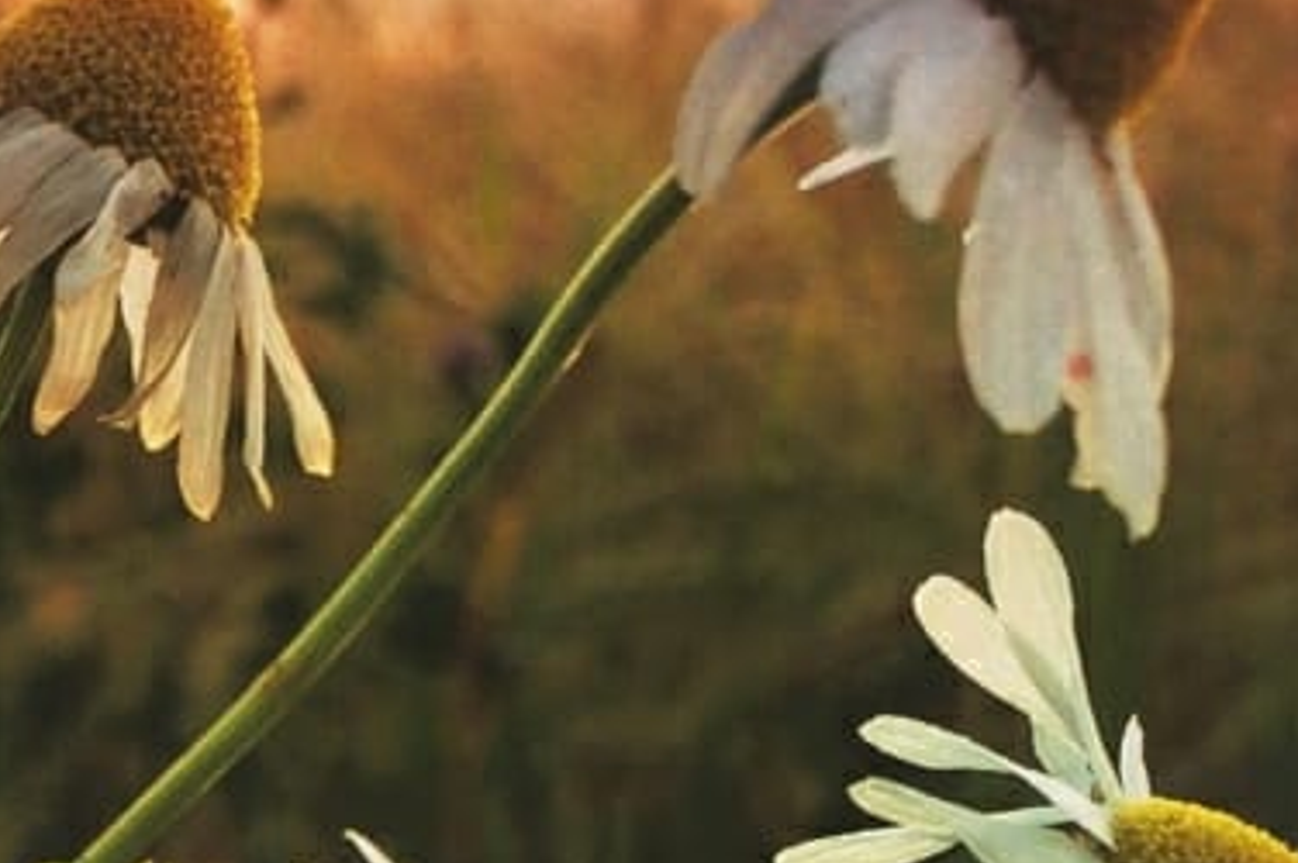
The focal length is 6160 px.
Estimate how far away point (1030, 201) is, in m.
0.17
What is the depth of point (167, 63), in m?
0.18
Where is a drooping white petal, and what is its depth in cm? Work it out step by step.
Pixel: (1120, 340)
Opposite edges: (1113, 139), (1137, 533)
Span in pixels = √((1137 − 1113)² + (533 − 139)²) = 395 px
Real span ≈ 1.1 cm
Depth = focal length × real span ÷ span in pixels = 6160 × 1.1 ÷ 395 = 17.2 cm
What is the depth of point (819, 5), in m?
0.17
